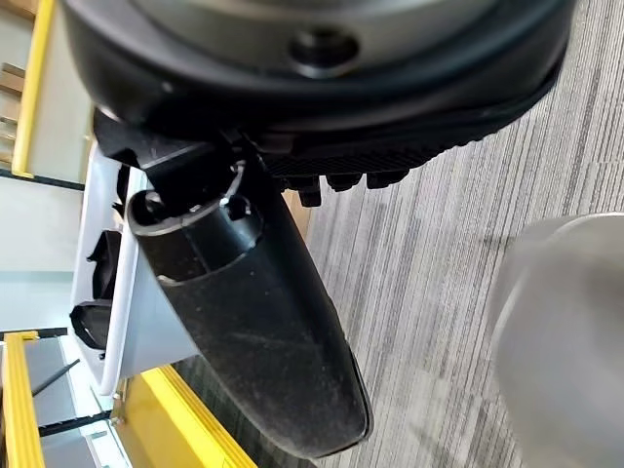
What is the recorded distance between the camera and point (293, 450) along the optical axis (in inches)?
3.55

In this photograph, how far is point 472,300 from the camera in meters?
0.595

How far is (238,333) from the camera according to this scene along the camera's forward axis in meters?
0.075

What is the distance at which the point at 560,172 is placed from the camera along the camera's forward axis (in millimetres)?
517

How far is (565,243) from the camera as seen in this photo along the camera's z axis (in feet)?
1.646

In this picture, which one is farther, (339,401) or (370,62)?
(339,401)

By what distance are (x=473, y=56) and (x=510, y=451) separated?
71.0 cm

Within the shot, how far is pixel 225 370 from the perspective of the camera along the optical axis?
0.080 m

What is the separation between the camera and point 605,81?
0.483m

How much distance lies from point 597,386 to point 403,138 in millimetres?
631

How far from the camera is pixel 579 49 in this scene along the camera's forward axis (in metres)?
0.511

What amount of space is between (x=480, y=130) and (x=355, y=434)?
0.296 feet

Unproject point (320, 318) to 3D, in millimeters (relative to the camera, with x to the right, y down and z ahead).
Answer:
(3, 20, 79)

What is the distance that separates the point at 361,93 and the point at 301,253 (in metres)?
0.041

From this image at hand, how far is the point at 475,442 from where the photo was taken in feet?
1.864

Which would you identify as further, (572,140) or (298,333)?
(572,140)

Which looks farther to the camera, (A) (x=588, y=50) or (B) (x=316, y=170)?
(A) (x=588, y=50)

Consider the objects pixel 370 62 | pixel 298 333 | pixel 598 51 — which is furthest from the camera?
pixel 598 51

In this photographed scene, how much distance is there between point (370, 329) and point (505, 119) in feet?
2.436

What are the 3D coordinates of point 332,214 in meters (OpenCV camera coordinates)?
(0.067, -0.084, 0.878)

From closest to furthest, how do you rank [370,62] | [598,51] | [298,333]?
[370,62] < [298,333] < [598,51]

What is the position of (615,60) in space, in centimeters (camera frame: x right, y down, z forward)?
(50.6, -30.1, 47.5)

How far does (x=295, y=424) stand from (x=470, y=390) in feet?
2.089
